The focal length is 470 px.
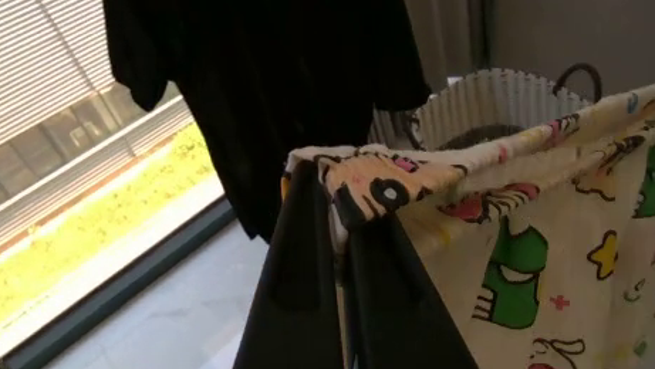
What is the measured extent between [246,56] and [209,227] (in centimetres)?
89.3

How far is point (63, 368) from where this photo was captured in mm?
1247

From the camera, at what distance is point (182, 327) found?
1291 millimetres

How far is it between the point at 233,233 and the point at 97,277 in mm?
433

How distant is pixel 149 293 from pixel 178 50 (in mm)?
931

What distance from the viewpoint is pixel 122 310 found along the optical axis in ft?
4.46

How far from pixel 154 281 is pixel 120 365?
0.27m

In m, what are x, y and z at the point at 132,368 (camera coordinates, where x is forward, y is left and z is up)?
(1.219, 0.525, -0.497)

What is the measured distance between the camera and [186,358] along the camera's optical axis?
1219mm

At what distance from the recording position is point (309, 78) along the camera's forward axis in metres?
0.75

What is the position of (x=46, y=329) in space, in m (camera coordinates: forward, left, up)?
(1.272, 0.806, -0.419)

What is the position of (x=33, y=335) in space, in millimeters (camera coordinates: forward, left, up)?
(1251, 831, -429)

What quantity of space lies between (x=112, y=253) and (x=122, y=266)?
0.162 ft

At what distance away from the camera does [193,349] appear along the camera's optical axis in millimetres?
1233

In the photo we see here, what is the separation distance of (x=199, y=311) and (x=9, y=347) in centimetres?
52.2

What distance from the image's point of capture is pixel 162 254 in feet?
4.69

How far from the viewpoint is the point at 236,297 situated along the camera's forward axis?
1337 millimetres

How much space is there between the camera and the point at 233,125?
0.80 metres
